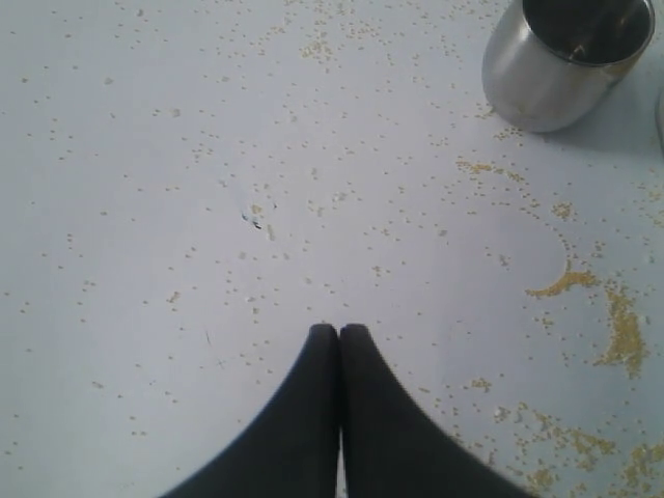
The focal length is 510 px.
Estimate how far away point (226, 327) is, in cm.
27.6
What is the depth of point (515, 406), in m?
0.265
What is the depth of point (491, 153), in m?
0.311
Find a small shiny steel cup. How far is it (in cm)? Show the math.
Position in the image: (556, 54)
Endpoints: (482, 65), (632, 65)
Size in pixels = 632 - 482 = 150 px
Real size ≈ 7.7 cm
Depth = focal length * real size / size in pixels = 510 * 7.7 / 150 = 26.2 cm
